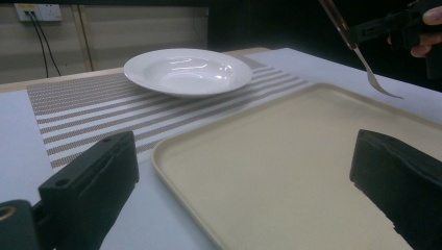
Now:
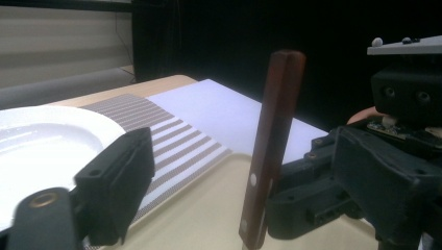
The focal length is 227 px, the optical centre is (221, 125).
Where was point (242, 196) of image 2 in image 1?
[331, 105]
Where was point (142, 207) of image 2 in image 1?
[260, 103]
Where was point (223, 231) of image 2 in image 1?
[321, 118]
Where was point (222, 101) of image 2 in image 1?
[303, 60]
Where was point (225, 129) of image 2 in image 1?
[309, 74]
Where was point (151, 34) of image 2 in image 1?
[224, 27]
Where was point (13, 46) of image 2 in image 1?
[121, 41]
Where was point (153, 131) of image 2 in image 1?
[254, 72]
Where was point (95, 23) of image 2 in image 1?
[178, 20]
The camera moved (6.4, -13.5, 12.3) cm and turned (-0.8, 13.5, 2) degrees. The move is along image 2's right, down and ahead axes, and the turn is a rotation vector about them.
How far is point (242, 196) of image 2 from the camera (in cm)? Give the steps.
Same point in image 1: (331, 105)
Lens distortion: small
Without the rotation = (331, 105) rotated by (0.8, -13.5, -2) degrees = (270, 101)
Disparity in y = 101 − 196 = -95 px
Pixels from centre = 101 − 125 = -24 px
Depth = (focal length × move down − pixels from centre × move ahead) ÷ disparity = (227 × (-13.5) − (-24) × 12.3) ÷ (-95) = (-3064.5 − (-295.2)) ÷ (-95) = -2769.3 ÷ (-95) = 29.2 cm
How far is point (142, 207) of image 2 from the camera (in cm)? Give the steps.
Same point in image 1: (260, 103)
Lens distortion: small
Without the rotation = (260, 103) rotated by (0.8, -13.5, -2) degrees = (205, 100)
Disparity in y = 100 − 207 = -107 px
Pixels from centre = 100 − 125 = -25 px
Depth = (focal length × move down − pixels from centre × move ahead) ÷ disparity = (227 × (-13.5) − (-25) × 12.3) ÷ (-107) = (-3064.5 − (-307.5)) ÷ (-107) = -2757 ÷ (-107) = 25.8 cm
